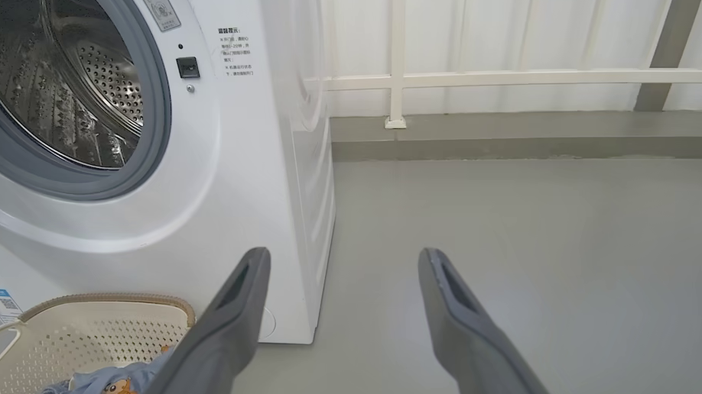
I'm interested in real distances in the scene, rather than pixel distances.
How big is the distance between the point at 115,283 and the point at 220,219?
8.97 inches

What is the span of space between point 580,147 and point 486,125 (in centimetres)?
27.2

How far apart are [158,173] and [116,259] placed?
16.0 centimetres

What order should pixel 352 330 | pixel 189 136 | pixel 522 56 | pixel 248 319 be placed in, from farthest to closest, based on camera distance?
pixel 522 56 → pixel 352 330 → pixel 189 136 → pixel 248 319

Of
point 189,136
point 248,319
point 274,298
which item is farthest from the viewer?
point 274,298

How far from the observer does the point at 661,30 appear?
110.5 cm

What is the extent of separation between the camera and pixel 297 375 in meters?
0.567

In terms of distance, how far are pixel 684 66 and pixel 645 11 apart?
0.228 m

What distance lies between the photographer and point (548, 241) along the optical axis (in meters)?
0.824

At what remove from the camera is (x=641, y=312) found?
2.113 feet

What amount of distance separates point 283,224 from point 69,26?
513mm

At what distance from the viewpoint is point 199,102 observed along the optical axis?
40.5cm

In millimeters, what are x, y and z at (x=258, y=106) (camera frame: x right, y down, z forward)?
(-96, -93, 388)

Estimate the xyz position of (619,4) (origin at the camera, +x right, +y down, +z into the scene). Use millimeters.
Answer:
(752, -541, 1078)

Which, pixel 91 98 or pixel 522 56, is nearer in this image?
pixel 91 98

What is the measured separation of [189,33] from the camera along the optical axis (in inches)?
14.49

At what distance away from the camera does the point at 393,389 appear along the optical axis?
0.541m

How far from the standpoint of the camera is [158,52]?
1.248 feet

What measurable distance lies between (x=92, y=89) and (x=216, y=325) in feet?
2.342

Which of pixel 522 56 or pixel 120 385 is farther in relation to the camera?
pixel 522 56

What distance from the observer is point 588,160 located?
1.140 meters

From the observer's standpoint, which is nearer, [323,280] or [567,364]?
[567,364]

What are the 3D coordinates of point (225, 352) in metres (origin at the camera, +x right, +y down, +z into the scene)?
(-0.023, 0.029, 0.069)
